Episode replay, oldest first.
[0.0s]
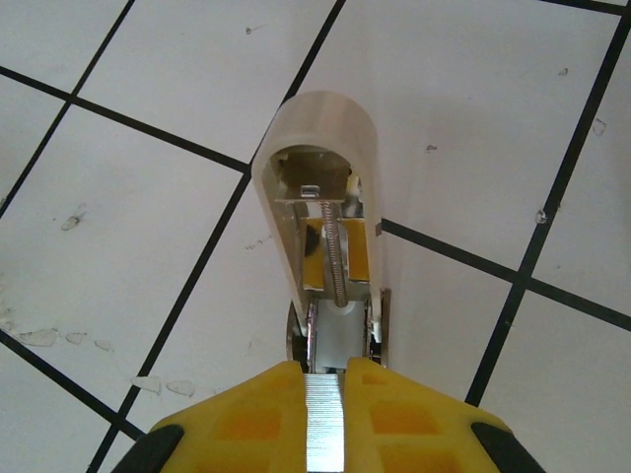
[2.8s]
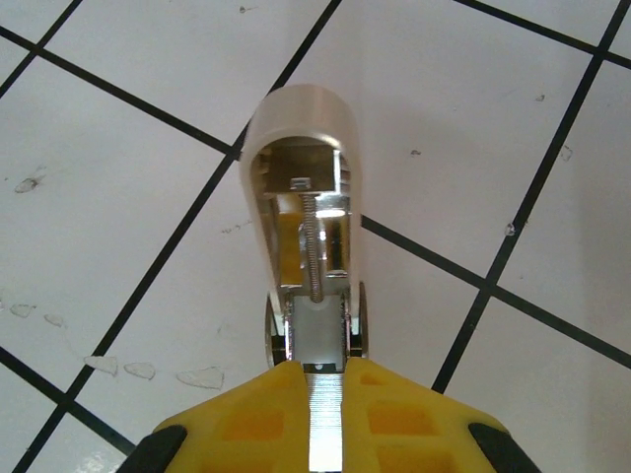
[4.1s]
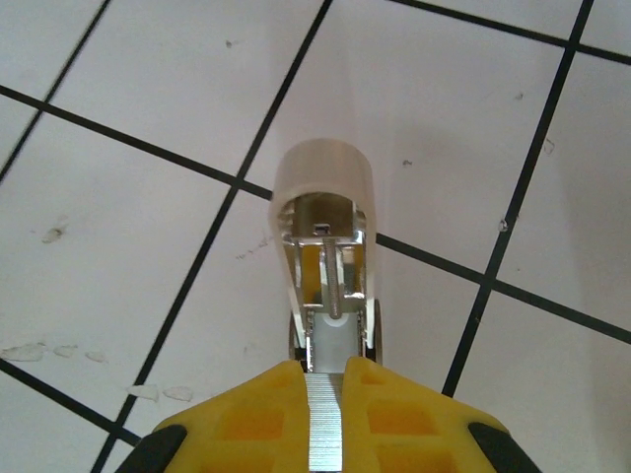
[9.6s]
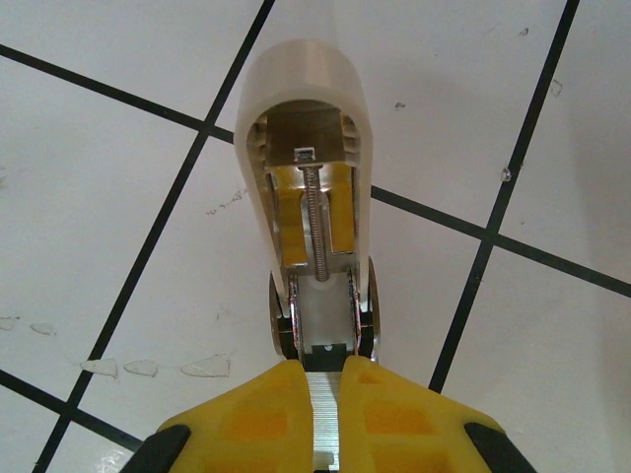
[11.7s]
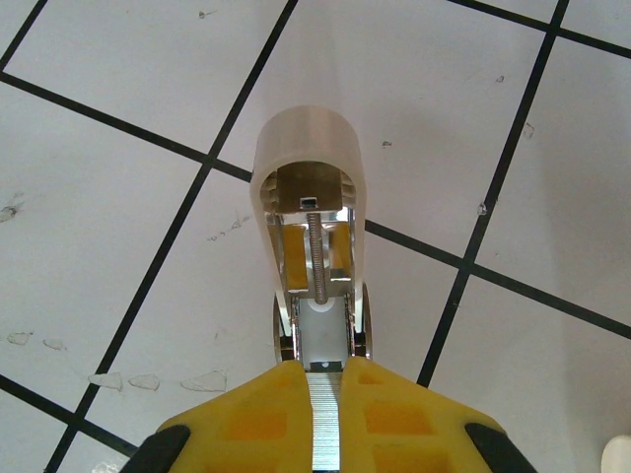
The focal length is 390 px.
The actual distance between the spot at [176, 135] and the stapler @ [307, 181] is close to 98 mm.
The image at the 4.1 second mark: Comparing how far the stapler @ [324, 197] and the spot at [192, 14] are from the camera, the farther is the spot at [192, 14].
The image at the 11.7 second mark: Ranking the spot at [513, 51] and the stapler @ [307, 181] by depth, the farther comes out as the spot at [513, 51].
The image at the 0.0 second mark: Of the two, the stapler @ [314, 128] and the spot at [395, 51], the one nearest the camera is the stapler @ [314, 128].
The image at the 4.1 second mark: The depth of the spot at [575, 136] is 143 mm.
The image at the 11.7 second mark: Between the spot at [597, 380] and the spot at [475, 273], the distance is 50 mm.
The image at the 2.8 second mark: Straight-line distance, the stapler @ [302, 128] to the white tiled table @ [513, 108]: 114 mm.
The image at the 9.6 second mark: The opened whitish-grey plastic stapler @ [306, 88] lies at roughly 52 mm from the camera.
